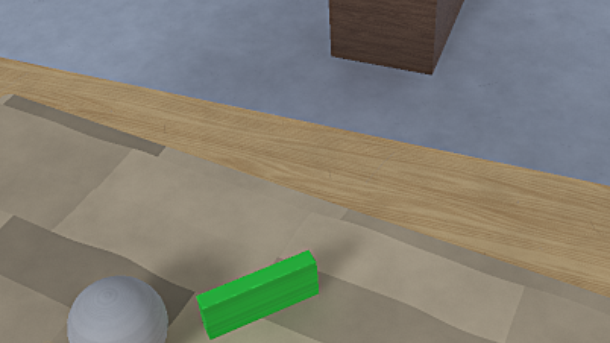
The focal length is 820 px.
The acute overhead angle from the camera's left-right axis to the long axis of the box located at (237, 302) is 25 deg.
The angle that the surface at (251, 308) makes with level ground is 90 deg.
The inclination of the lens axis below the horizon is 45 deg.
